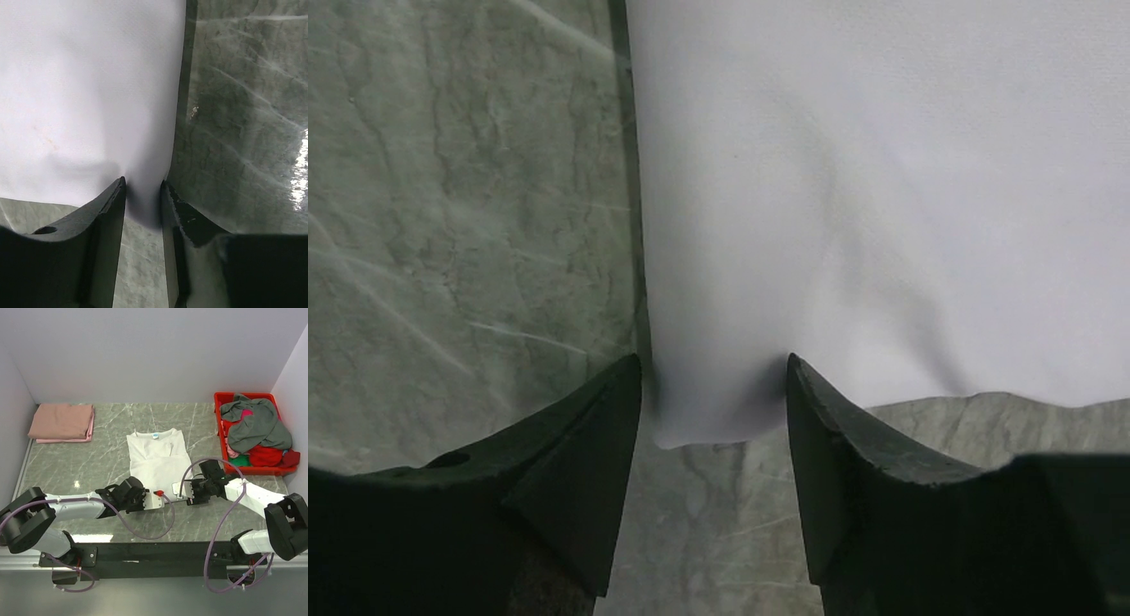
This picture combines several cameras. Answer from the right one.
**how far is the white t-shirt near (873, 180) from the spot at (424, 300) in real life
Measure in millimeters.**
Approximately 121 mm.

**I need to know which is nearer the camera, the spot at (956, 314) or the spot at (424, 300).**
The spot at (424, 300).

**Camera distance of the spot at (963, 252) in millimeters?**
Approximately 149 mm.

